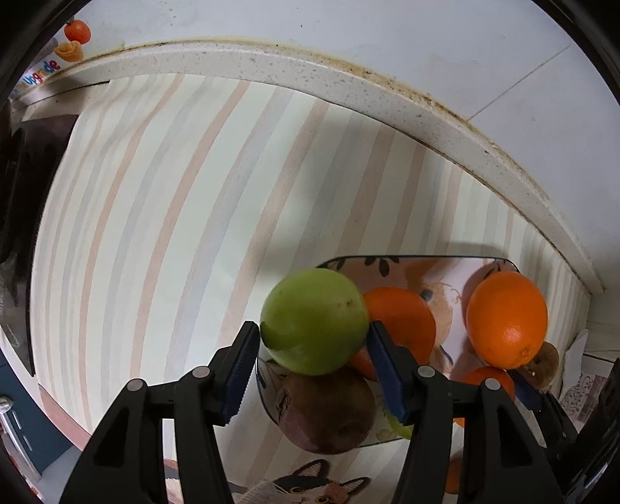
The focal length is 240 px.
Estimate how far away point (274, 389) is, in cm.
14.5
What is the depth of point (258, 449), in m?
0.169
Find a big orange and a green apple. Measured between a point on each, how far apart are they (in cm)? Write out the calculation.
Big orange: at (507, 308), depth ≈ 12.5 cm
Green apple: at (313, 315), depth ≈ 9.0 cm
Gap in the image plane ≈ 13.9 cm
Depth gap = 12.5 - 9.0 = 3.5 cm
Total distance = sqrt(gap in the image plane^2 + depth gap^2) = sqrt(13.9^2 + 3.5^2) = 14.3 cm
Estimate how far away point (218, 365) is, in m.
0.079
